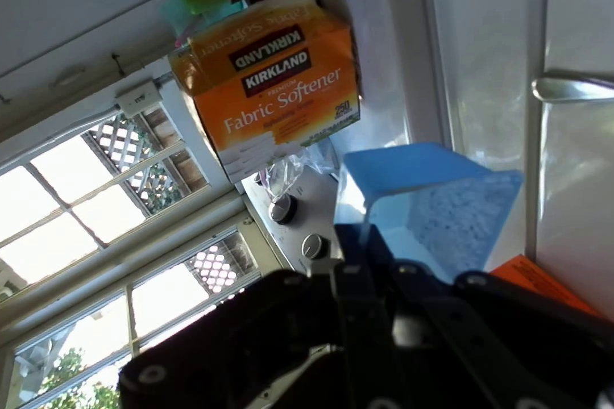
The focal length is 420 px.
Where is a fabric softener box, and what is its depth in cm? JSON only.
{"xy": [281, 90], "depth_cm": 45.1}
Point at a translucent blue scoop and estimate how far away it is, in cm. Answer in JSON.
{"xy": [417, 167], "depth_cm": 16.5}
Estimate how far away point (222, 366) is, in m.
0.090
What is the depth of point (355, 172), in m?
0.167
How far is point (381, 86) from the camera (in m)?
0.458
